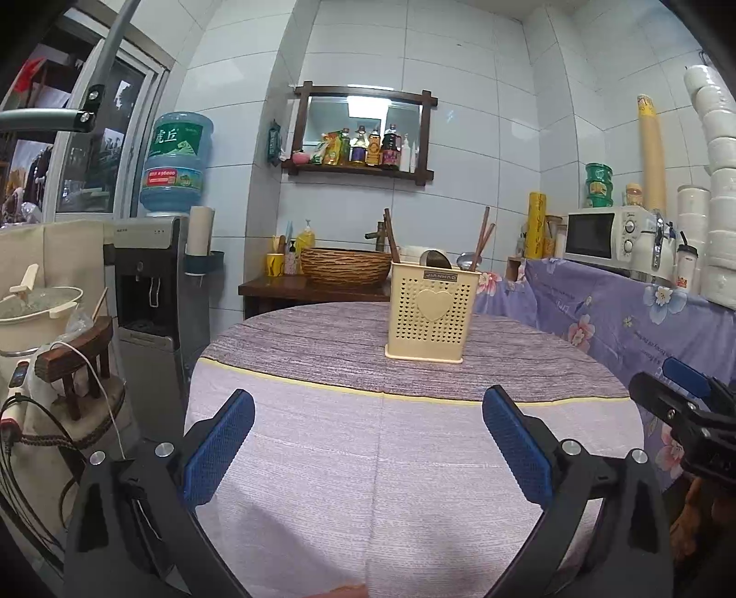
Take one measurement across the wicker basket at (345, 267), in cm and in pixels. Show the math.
Real span ~ 13.2 cm
Edge pixels: (342, 285), (344, 250)
Apparent span = sqrt((344 - 342)**2 + (285 - 250)**2) = 35 px
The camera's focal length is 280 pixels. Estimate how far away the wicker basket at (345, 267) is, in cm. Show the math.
Distance = focal length * real span / apparent span = 280 * 13.2 / 35 = 105.6 cm
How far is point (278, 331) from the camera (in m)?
0.528
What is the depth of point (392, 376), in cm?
39.3
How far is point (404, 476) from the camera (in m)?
0.206
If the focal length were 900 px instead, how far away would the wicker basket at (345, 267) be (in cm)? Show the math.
Distance = focal length * real span / apparent span = 900 * 13.2 / 35 = 339.4 cm
